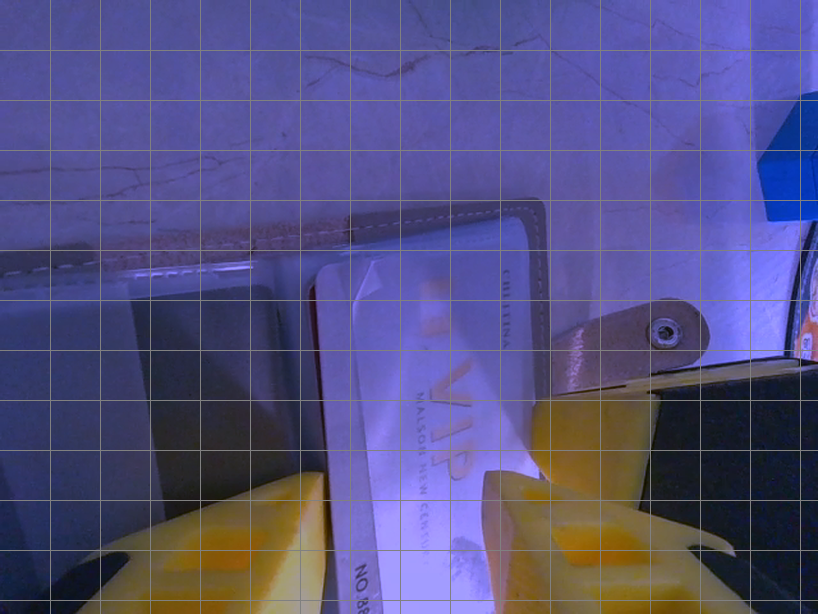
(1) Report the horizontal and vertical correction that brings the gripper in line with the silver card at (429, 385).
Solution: It needs 0.5 cm right and 1.3 cm up.
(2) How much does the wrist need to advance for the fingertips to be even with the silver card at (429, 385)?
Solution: Still 1.8 cm.
